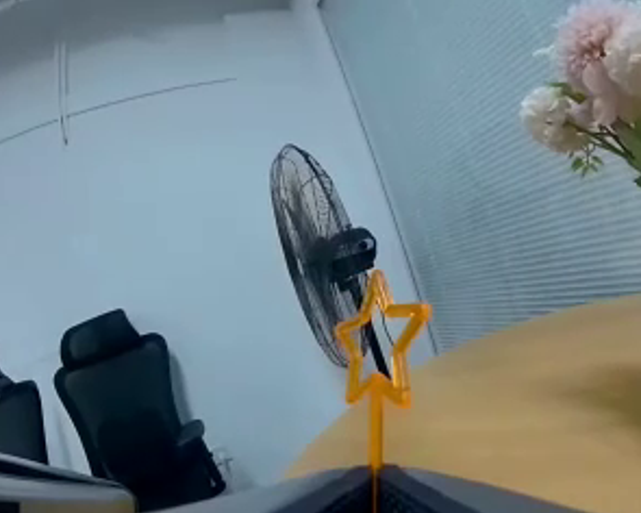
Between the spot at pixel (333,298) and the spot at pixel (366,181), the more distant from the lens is the spot at pixel (366,181).
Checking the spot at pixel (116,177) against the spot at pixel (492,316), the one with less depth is the spot at pixel (492,316).
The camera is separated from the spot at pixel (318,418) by 1.54 meters.
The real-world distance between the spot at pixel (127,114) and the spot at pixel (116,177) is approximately 0.35 meters.
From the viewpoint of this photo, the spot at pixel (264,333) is 1.55 meters away.
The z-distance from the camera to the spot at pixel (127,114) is 1.58 meters.
